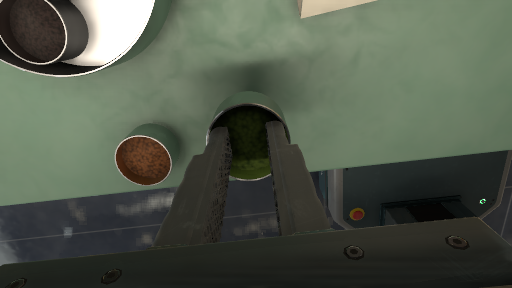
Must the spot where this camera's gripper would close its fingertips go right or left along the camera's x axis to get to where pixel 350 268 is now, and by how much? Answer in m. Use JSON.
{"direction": "right", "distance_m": 0.026}

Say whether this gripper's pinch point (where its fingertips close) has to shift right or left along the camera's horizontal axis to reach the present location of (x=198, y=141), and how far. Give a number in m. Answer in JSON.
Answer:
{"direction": "left", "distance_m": 0.060}

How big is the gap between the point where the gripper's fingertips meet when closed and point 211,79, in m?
0.124

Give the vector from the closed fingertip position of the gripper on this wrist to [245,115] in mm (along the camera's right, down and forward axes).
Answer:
(-2, -17, -2)

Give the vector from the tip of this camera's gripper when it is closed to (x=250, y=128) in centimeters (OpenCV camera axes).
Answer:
(0.1, -0.8, 0.1)

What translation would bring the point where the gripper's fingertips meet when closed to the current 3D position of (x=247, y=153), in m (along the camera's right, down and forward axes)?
(-0.001, 0.010, 0.009)

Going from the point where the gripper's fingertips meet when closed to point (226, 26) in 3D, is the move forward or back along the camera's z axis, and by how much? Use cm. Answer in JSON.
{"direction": "forward", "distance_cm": 7.8}

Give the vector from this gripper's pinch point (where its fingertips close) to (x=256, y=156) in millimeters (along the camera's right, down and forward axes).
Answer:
(6, 12, 10)

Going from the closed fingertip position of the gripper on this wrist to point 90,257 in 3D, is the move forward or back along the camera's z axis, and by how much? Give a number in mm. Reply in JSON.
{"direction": "back", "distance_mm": 130}

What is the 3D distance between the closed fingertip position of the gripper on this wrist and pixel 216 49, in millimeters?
130

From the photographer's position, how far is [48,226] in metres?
1.268

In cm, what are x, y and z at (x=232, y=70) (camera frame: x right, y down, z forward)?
(-2.4, -7.6, 30.2)

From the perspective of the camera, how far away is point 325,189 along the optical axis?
40.80 inches

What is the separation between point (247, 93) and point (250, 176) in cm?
6.1

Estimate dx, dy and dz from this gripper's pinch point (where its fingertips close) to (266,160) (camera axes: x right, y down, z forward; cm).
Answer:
(1.3, 1.5, 1.3)

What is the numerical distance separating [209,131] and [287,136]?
5.3 centimetres

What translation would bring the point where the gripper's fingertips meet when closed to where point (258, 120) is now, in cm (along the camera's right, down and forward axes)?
(0.7, -1.4, 0.0)

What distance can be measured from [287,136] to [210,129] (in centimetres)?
5.3

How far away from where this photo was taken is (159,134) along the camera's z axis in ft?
0.988

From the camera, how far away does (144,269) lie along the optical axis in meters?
0.072
